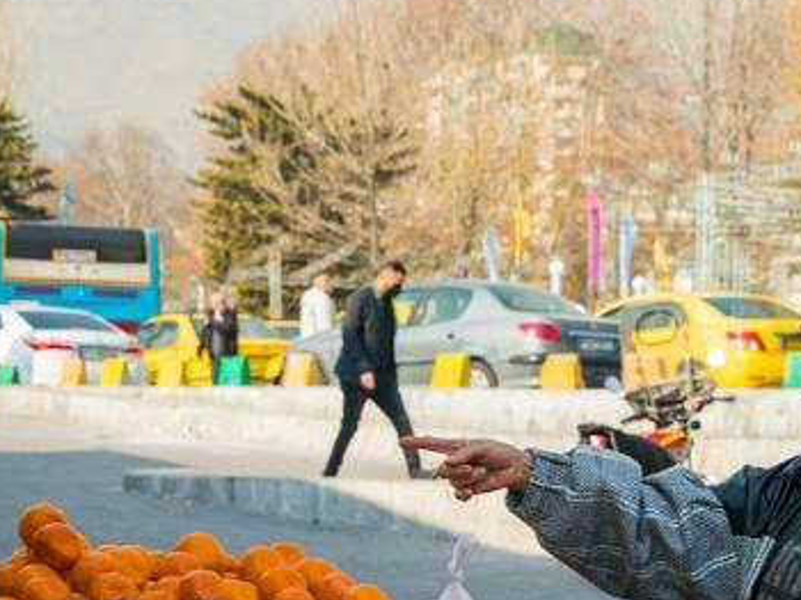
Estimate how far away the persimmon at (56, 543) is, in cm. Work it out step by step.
Opposite edges: (36, 531), (74, 566)
Physical span ≈ 13.7 cm
Apparent span = √((74 - 36)² + (566 - 531)²) = 52 px
Focal length ≈ 1820 px
Depth = focal length × physical span / apparent span = 1820 × 13.7 / 52 = 479.5 cm
